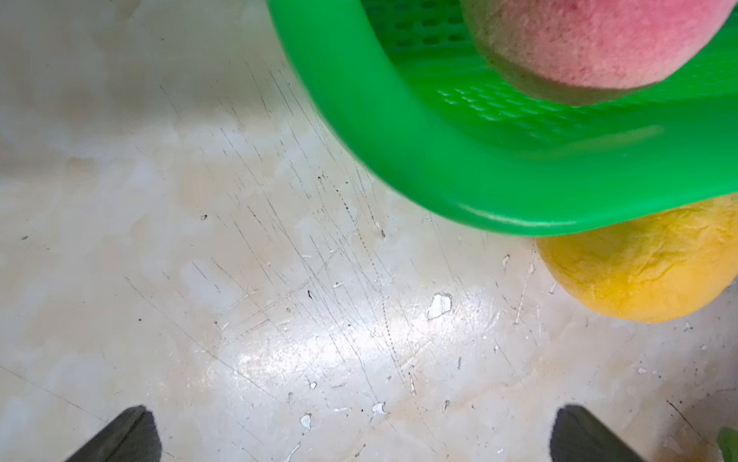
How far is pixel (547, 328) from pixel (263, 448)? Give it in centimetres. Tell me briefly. Around 15.5 cm.
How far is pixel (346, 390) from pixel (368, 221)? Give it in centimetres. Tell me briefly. Around 7.7 cm.
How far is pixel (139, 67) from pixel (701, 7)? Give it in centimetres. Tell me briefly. Around 16.5 cm.
